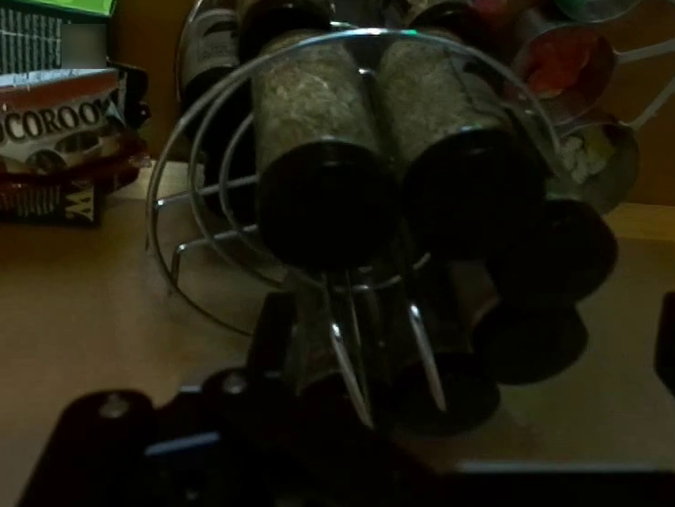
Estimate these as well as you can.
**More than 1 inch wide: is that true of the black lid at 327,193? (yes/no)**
Yes

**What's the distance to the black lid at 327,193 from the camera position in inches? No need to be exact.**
8

